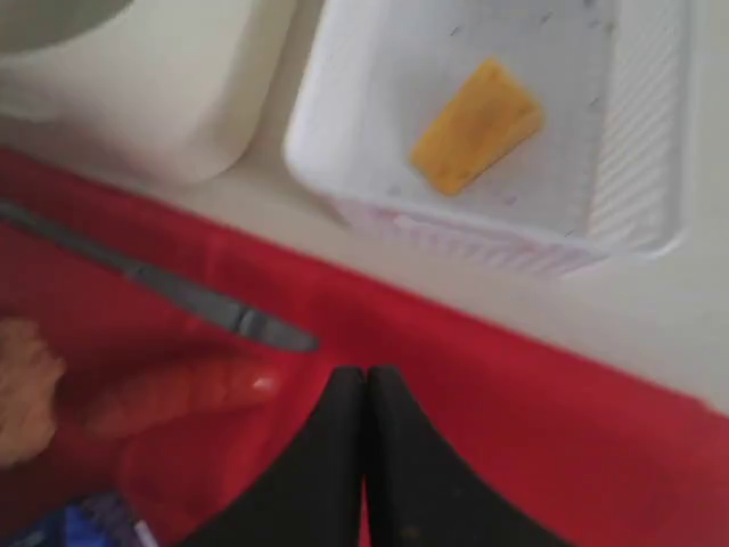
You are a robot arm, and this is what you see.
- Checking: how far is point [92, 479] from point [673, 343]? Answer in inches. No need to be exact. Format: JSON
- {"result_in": 11}
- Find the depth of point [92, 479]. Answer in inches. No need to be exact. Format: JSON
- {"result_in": 11}
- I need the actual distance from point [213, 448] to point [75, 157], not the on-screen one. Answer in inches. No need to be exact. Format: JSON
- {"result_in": 6}
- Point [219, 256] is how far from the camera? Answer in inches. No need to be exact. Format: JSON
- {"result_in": 11}
